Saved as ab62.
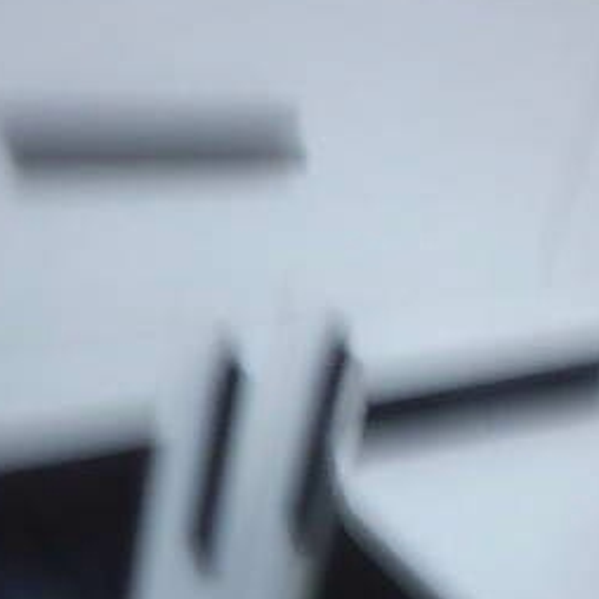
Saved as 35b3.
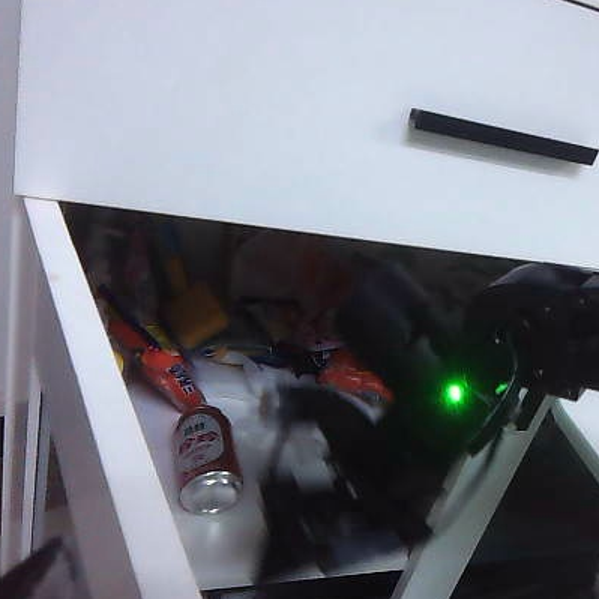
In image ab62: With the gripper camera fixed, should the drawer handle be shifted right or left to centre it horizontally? right
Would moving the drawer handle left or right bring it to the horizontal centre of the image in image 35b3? left
